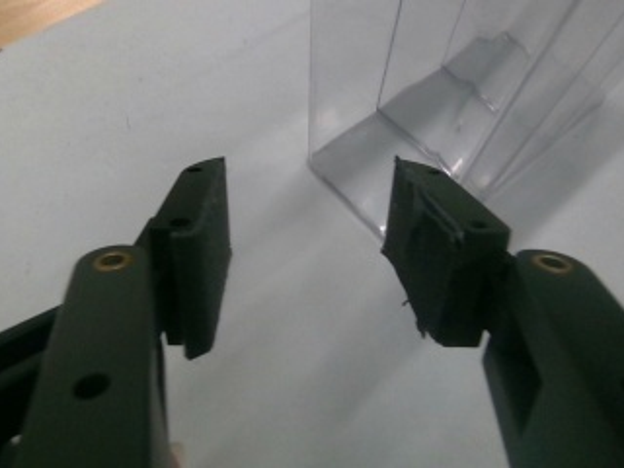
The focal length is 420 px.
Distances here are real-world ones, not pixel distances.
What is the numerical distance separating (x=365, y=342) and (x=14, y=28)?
0.857 feet

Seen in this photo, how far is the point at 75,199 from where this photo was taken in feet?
0.526

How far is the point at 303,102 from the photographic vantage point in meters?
0.189

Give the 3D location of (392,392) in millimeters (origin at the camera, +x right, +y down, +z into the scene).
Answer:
(25, 49, 133)

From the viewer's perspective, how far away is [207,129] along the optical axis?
0.590ft

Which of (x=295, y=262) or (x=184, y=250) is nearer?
(x=184, y=250)

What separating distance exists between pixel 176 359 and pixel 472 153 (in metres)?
0.139

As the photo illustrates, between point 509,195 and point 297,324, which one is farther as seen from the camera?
point 509,195

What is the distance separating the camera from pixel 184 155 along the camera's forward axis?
0.567ft

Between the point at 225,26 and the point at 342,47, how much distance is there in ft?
0.202

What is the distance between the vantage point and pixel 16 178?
16.4 centimetres

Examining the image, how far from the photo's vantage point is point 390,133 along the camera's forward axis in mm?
181

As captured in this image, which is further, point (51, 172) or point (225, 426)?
point (51, 172)

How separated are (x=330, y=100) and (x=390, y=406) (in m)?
0.128

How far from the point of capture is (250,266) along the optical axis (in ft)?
0.495

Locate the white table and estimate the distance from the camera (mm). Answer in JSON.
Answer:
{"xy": [14, 176], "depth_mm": 164}

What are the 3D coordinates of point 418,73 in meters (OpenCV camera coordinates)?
(0.049, -0.074, 0.198)

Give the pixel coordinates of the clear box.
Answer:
(453,108)

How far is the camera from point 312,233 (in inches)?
6.25
